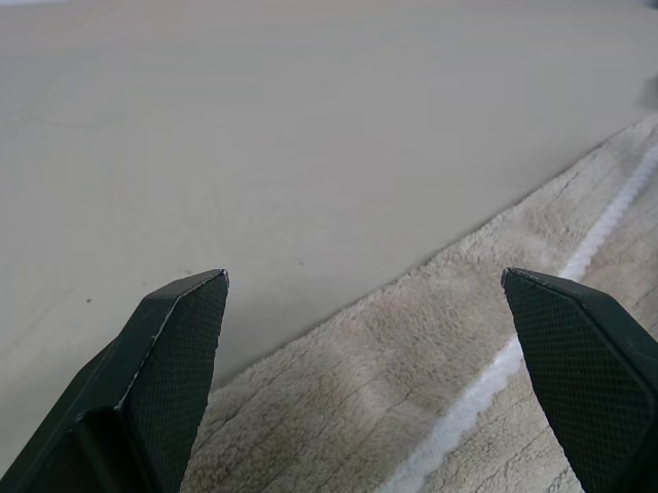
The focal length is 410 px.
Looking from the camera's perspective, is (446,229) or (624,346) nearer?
(624,346)

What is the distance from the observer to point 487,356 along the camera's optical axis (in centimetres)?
15.6

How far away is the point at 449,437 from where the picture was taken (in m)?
0.135

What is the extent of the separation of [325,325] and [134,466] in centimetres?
10.7

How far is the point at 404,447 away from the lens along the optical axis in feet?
0.435

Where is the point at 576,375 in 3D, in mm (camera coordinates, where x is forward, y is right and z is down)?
(73, 45, 23)

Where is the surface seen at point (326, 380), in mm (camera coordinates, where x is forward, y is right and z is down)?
(147, -1, 48)

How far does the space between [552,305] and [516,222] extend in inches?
5.66

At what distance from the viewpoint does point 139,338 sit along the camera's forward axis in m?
0.066

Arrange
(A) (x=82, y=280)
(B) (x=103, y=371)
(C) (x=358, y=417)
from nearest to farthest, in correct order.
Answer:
(B) (x=103, y=371), (C) (x=358, y=417), (A) (x=82, y=280)

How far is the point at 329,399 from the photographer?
0.467 ft

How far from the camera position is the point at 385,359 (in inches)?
6.07

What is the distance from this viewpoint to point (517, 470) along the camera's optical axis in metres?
0.127

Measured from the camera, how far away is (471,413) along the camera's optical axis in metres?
0.141

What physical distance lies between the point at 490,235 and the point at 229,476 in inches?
6.23

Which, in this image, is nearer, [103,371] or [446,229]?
[103,371]

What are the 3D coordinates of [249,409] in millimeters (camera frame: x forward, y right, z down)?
(139, -27, 55)

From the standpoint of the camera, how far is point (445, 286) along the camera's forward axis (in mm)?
180

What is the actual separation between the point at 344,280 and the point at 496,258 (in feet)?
0.242

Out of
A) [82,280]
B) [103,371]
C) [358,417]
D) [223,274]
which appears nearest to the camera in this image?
[103,371]

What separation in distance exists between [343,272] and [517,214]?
0.104 metres

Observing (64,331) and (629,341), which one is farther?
(64,331)

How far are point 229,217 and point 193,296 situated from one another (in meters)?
0.139
